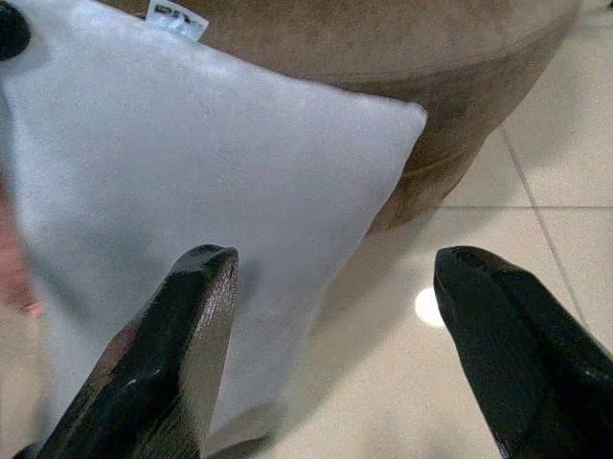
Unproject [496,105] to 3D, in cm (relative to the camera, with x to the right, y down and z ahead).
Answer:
(19.6, -12.2, 39.3)

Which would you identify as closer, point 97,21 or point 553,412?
point 553,412

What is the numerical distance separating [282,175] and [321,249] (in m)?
0.06

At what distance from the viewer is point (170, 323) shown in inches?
2.54

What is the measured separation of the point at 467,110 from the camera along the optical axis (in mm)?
363

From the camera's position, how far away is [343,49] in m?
0.28

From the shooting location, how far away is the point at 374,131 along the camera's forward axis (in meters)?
0.26

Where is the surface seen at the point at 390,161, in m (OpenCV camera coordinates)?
(0.061, -0.046, 0.276)

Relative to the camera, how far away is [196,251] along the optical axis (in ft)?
0.31

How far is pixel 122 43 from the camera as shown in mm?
194

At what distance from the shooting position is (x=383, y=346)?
509 mm

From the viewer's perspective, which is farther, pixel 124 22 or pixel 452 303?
pixel 124 22

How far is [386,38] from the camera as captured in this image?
287 millimetres

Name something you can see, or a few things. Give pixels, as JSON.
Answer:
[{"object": "small white tag", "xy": [177, 20]}]

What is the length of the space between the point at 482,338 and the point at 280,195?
17.6 centimetres

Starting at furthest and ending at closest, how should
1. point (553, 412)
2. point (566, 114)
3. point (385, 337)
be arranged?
point (566, 114) > point (385, 337) > point (553, 412)

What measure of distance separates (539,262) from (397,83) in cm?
44.7

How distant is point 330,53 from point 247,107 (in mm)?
92
